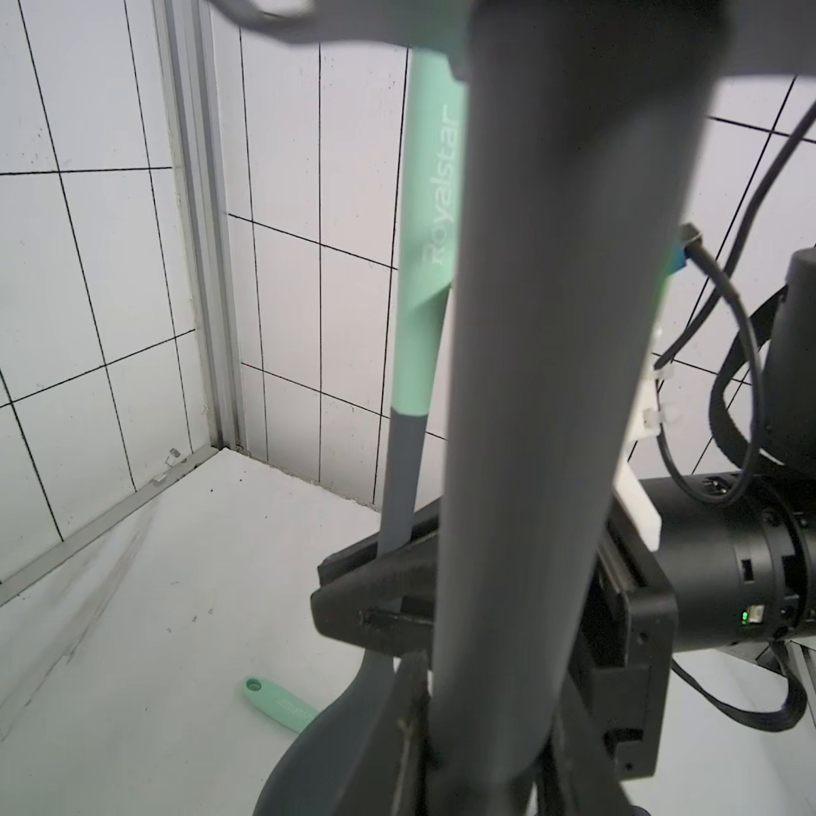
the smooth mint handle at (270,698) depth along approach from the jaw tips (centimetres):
15.5
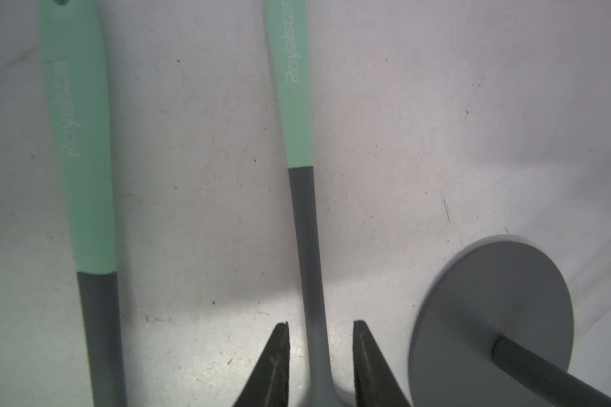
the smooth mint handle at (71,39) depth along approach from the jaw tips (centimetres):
4.2
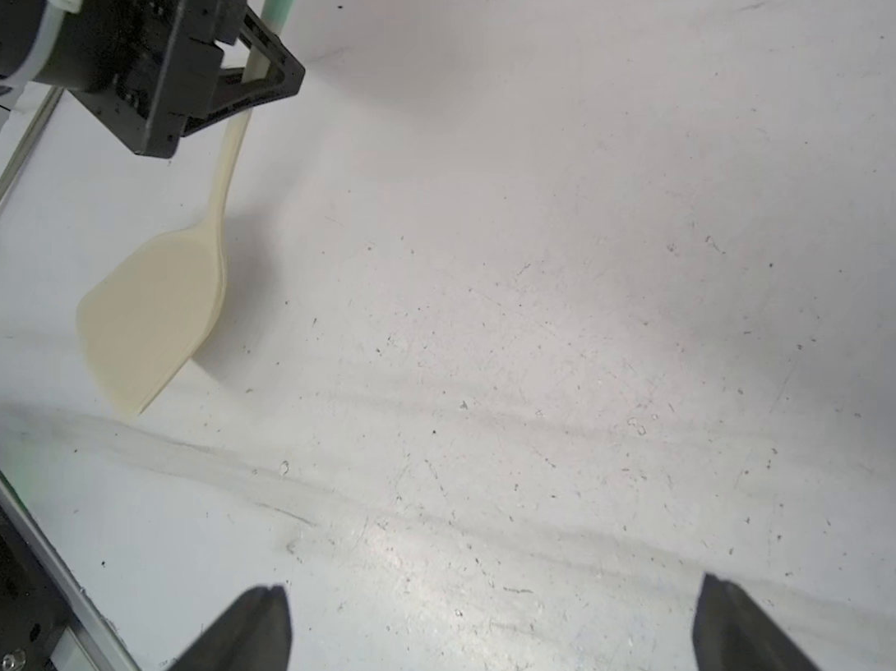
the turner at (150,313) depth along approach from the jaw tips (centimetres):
21.2
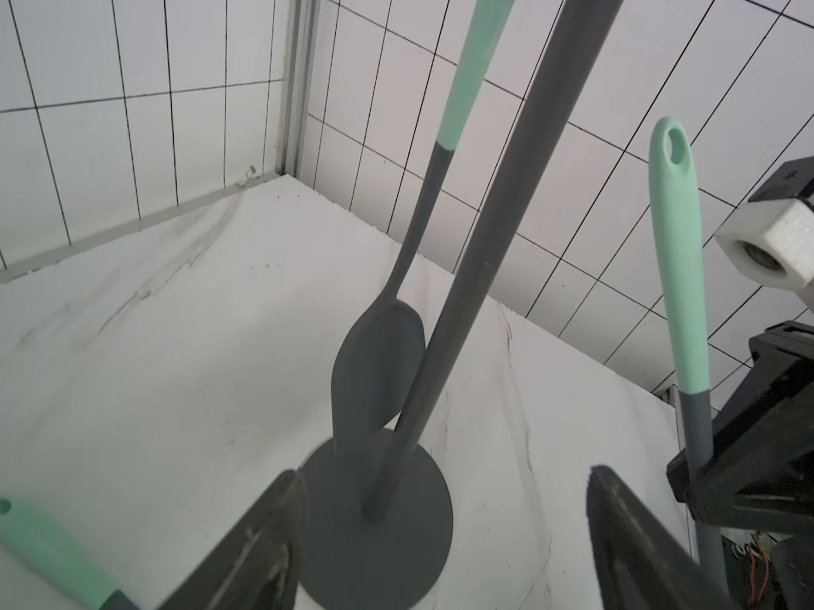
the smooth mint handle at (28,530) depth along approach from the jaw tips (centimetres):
8.9
